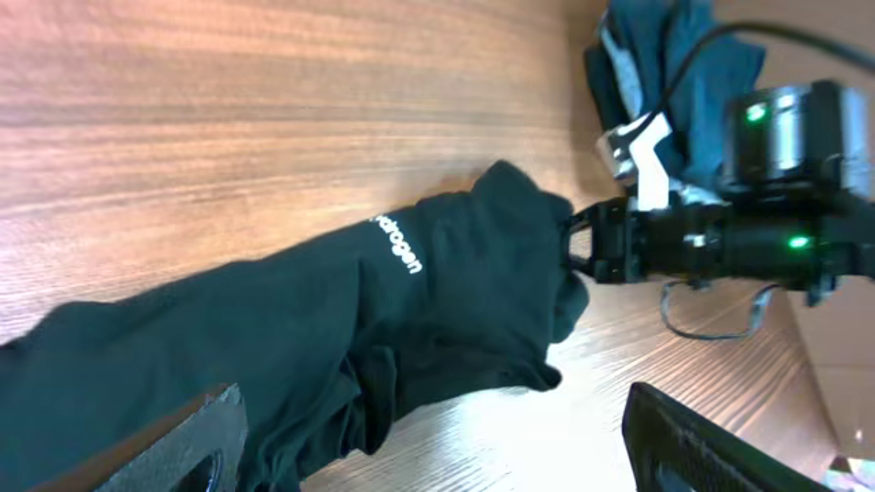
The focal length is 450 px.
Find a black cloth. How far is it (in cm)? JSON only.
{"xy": [402, 315], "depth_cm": 30.8}
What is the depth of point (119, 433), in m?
0.21
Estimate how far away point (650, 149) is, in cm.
35.5
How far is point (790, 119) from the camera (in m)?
0.26
